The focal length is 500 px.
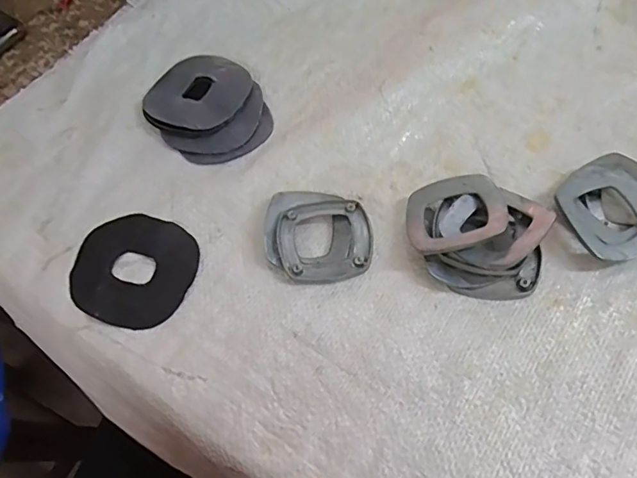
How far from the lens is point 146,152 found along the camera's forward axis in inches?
15.02

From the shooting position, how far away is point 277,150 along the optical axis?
37.5cm

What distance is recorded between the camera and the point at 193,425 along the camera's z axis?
0.948 ft

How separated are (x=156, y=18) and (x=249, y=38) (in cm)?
9.3

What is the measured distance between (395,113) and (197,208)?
0.543 ft

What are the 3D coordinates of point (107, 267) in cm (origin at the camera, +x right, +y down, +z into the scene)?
(-14.0, 1.9, 33.0)

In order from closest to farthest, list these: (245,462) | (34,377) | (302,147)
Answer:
(245,462) → (302,147) → (34,377)

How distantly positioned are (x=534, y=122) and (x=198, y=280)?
275 mm

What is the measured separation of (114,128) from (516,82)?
0.324 metres

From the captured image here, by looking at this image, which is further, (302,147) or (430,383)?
(302,147)

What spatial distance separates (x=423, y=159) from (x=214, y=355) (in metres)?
0.203

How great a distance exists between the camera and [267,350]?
303mm

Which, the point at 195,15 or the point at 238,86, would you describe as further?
the point at 195,15

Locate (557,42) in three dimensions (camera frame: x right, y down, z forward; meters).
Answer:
(0.198, -0.163, 0.411)

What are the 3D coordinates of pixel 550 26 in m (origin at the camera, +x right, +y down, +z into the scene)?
(0.194, -0.178, 0.415)

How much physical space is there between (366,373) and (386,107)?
203 mm

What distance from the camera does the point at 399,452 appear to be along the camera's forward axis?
0.274m

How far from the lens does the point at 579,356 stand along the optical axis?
0.293m

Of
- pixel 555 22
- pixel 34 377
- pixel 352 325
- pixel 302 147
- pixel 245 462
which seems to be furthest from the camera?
pixel 34 377

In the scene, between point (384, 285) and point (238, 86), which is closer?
point (384, 285)

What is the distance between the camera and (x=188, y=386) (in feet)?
0.971

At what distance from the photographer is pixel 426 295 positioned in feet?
1.038

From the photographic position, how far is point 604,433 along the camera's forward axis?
273 millimetres
